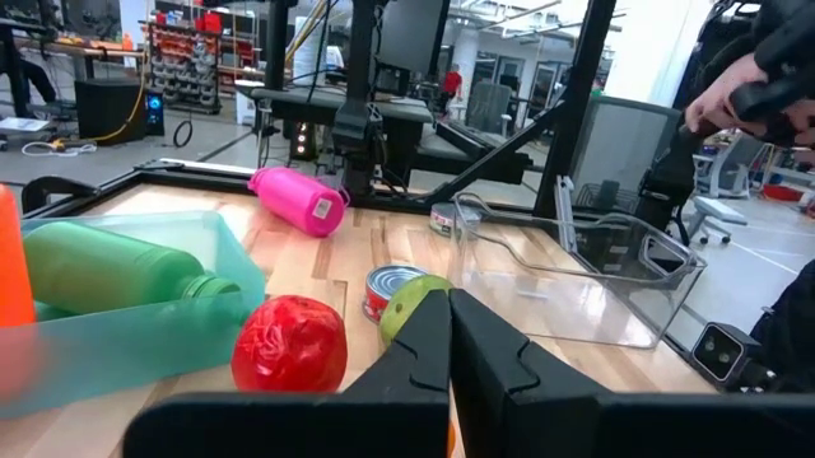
[request] In a frame centered on the green bottle located at column 99, row 271 with image x pointing right, is the x coordinate of the red apple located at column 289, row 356 negative or positive?
[reply] Positive.
[request] If the green bottle located at column 99, row 271 and the red apple were packed into a tray keeping their left-to-right order from the photo, which end would the red apple go in, right or left?
[reply] Right.
[request] Suppose the image is a map with north at the top. Is the red apple north of the green bottle located at column 99, row 271?
[reply] No.
